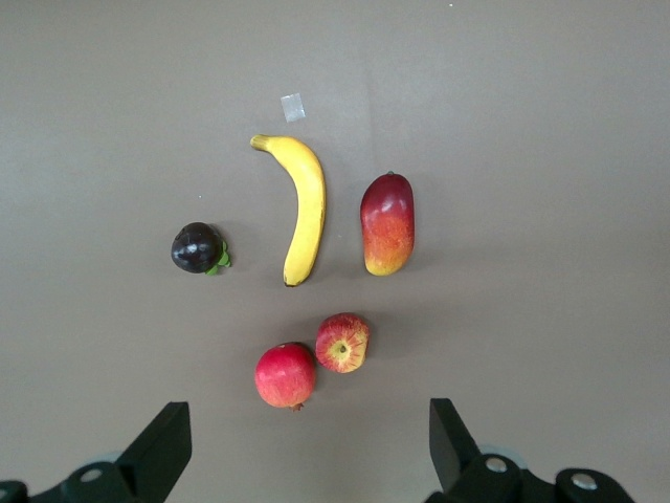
What's the lateral misalignment of the apple at (342,334) relative to the jaws?

right 0.015m

how far up or down should you move the gripper, in its own frame, to line up on the banana?

up 0.157m

Would lining up on the small white tag mean heading right? (Y/N)

N

distance gripper fingertips→the pomegranate at (287,369)?

0.340m

How far do the fingertips need to slide left or right to match up with the banana?

left 0.048m

how far is the apple at (342,334) in front of gripper along the direction its pointing

0.313m

Homework: given the wrist camera view, must the robot's hand move up or down to point directly at the small white tag?

up

How much reach is still needed along the approach axis to get level with the banana?

0.326m

